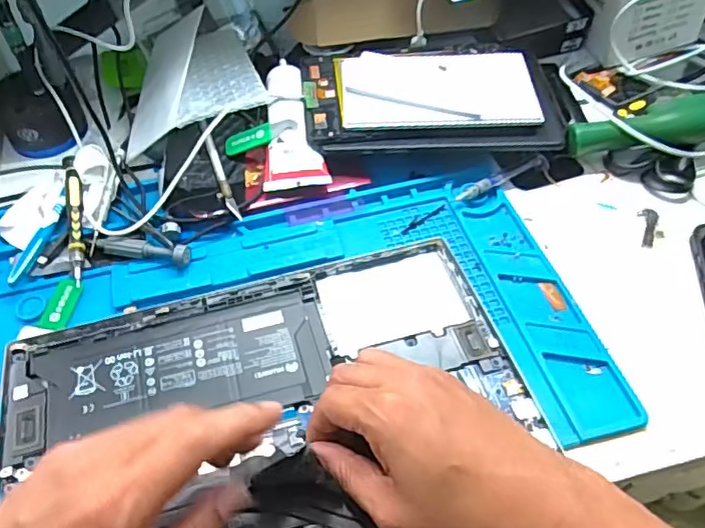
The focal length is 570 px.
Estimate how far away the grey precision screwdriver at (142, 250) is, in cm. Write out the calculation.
Opposite edges: (95, 241), (191, 257)
Physical size across the view ≈ 8.0 cm
Apparent size = √((191 − 95)² + (257 − 241)²) = 97 px
Depth = focal length × physical size ÷ apparent size = 570 × 8.0 ÷ 97 = 47.0 cm
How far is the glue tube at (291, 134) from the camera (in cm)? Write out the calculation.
Opposite edges: (280, 59), (298, 188)
Physical size across the view ≈ 12.1 cm
Apparent size = √((298 − 280)² + (188 − 59)²) = 130 px
Depth = focal length × physical size ÷ apparent size = 570 × 12.1 ÷ 130 = 53.1 cm
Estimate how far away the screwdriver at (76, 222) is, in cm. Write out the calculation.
Opposite edges: (72, 161), (77, 285)
Physical size across the view ≈ 10.6 cm
Apparent size = √((77 − 72)² + (285 − 161)²) = 124 px
Depth = focal length × physical size ÷ apparent size = 570 × 10.6 ÷ 124 = 48.7 cm
